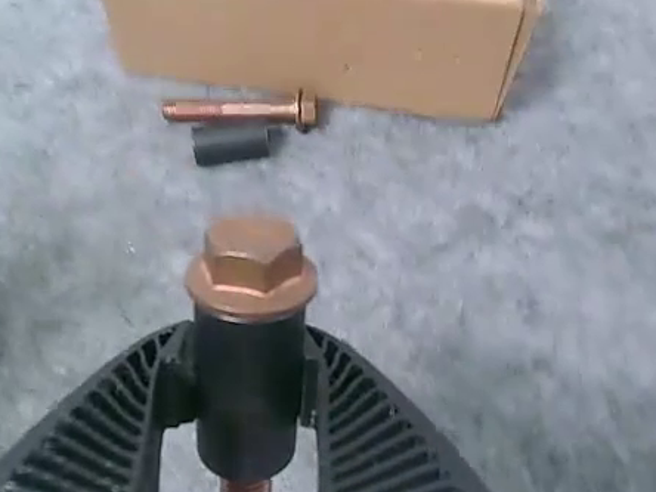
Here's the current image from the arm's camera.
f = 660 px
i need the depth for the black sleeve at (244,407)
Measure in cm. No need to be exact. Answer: 12 centimeters.
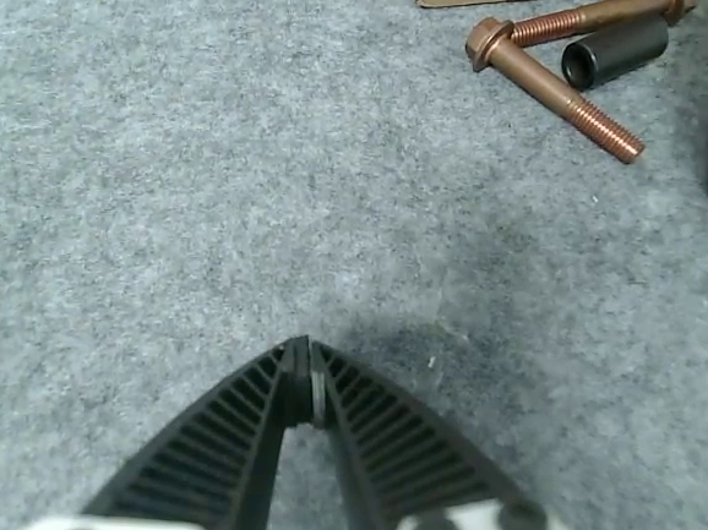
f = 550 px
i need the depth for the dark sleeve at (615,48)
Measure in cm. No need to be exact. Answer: 20 centimeters.
